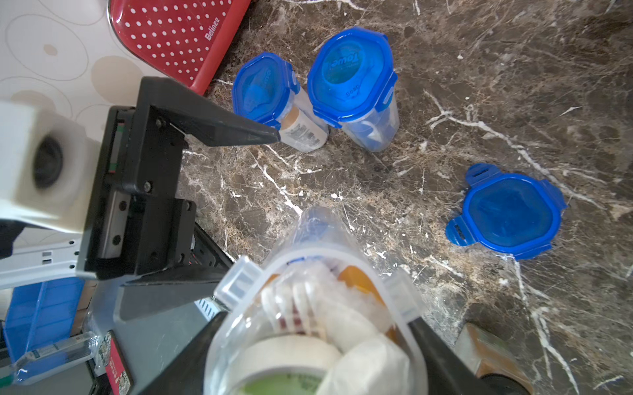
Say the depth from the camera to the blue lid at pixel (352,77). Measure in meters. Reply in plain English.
Along the camera's viewing axis, the blue lid at pixel (352,77) is 0.211 meters out.

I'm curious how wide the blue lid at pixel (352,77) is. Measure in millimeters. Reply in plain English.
The real width of the blue lid at pixel (352,77) is roughly 85 millimeters.

